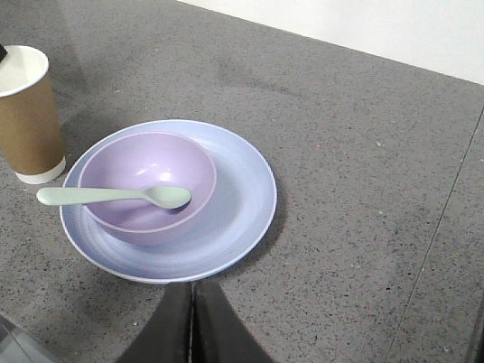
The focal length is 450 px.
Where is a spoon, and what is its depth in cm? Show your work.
Pixel: (170, 198)
Edge pixels: (37, 197), (190, 197)
Size in the image = 190 − 37 = 153 px
True size ≈ 14.5 cm
Distance = focal length × true size ÷ size in the image = 450 × 14.5 ÷ 153 = 42.6 cm
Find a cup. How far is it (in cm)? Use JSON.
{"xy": [9, 95], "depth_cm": 40.1}
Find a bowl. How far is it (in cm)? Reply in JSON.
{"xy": [137, 162], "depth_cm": 48.2}
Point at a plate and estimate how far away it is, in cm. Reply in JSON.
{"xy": [240, 211], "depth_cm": 45.6}
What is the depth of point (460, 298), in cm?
39.1
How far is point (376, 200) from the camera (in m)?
0.467
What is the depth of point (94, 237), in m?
0.421
